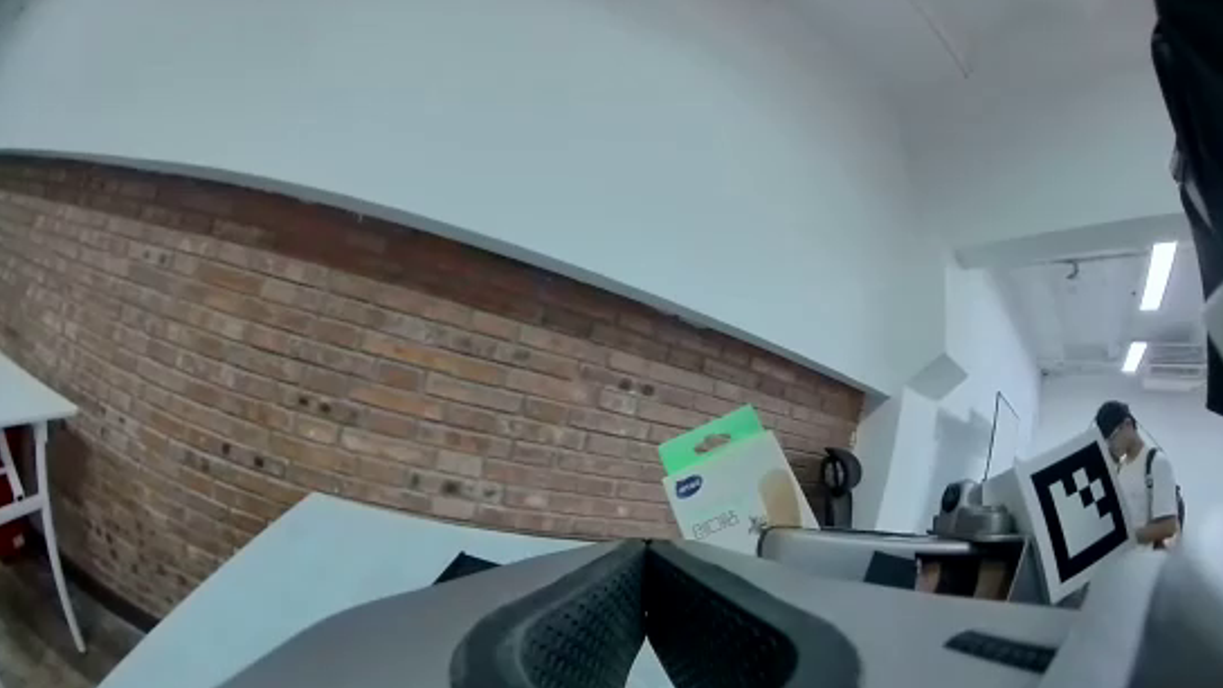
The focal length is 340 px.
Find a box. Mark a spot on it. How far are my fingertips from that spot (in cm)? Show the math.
Where the fingertips would meet: at (665, 528), depth ≈ 11.0 cm
Box: at (734, 484), depth ≈ 18.2 cm
Forward = object depth - fingertip depth = 18.2 - 11.0 = 7.2 cm
Right of the fingertips ≈ 4.4 cm
Down from the fingertips ≈ 0.9 cm
Distance = sqrt(forward^2 + right^2 + down^2) = sqrt(7.2^2 + 4.4^2 + 0.9^2) = 8.5 cm
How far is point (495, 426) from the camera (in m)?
0.780
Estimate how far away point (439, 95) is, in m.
0.570
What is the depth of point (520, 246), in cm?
66.8
